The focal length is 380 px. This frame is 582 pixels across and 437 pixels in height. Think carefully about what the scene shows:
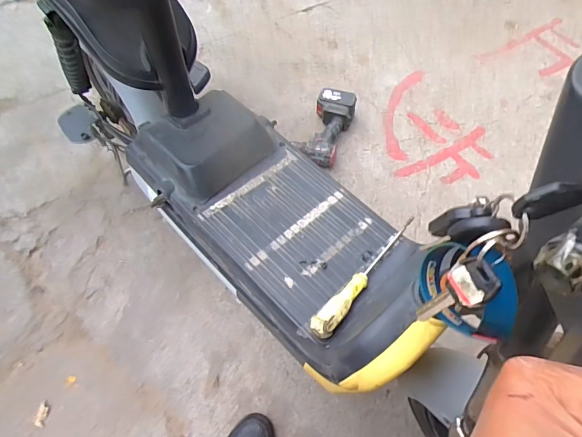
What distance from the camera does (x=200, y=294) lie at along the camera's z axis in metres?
0.886

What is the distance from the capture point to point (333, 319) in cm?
51.2

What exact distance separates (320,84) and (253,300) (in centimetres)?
87.2

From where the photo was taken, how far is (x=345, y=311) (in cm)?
52.2

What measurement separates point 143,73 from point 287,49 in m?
0.878

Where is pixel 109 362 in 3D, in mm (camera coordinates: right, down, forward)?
(-390, 310, 828)

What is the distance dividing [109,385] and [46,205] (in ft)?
1.775

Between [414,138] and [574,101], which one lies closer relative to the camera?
[574,101]

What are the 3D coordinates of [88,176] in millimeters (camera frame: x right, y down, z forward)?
(-581, -121, 1106)

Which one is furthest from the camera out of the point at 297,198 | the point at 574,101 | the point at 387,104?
the point at 387,104

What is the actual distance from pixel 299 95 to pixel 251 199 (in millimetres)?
689

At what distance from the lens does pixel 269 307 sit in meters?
0.583

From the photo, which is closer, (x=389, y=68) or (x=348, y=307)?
(x=348, y=307)

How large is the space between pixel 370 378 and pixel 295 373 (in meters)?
0.405

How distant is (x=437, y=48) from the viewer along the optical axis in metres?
1.367

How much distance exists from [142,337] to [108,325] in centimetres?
9.6

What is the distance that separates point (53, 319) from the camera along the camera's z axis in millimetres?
856

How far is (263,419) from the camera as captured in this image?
74.2 centimetres

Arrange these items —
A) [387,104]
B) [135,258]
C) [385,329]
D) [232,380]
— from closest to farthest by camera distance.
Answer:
[385,329], [232,380], [135,258], [387,104]

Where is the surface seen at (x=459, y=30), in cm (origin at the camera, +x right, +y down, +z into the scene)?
(62.4, -69.7, 142.0)

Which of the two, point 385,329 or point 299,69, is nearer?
point 385,329

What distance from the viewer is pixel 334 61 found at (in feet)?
4.307

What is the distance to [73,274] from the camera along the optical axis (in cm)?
92.8
